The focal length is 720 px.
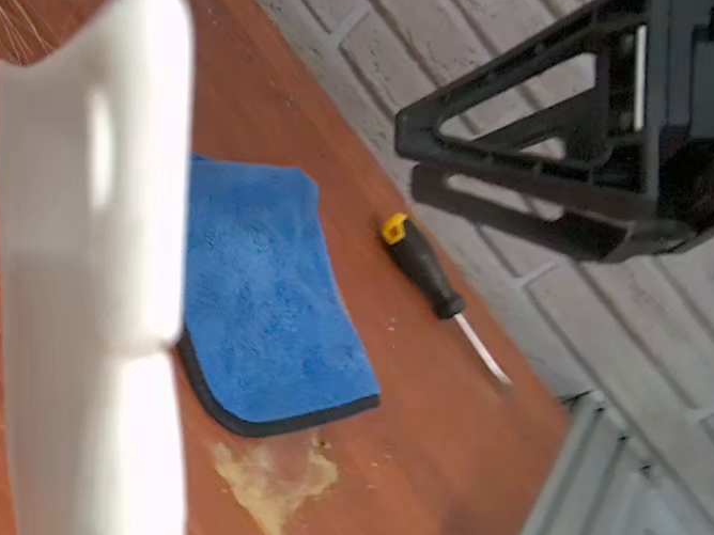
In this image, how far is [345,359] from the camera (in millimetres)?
498

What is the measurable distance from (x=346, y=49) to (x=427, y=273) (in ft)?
0.715

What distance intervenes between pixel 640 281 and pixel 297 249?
301 mm

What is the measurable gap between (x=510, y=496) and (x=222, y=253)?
0.887 ft

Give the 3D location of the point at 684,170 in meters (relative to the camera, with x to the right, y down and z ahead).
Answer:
(0.094, -0.026, 0.275)

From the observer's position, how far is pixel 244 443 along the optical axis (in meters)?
0.406

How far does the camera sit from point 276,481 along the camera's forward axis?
0.410 m

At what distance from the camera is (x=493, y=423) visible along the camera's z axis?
594 mm

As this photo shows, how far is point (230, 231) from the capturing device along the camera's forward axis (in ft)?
1.551

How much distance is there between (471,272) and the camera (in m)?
0.722

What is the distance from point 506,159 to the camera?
30.1cm

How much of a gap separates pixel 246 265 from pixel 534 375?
0.305 metres

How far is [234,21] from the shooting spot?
0.621 m

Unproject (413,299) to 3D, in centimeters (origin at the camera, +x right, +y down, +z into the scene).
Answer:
(3.7, 2.5, 60.1)

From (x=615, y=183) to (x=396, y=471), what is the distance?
264 mm

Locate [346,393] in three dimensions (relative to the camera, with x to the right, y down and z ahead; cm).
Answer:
(-0.9, 7.7, 48.1)

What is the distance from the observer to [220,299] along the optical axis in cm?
44.0
